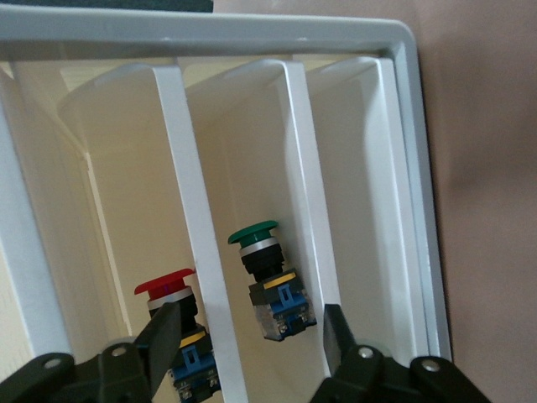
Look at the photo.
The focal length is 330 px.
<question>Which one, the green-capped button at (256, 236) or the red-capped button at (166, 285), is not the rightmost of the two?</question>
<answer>The red-capped button.</answer>
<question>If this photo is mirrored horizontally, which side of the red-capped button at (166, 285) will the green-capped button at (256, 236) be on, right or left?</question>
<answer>Left.</answer>
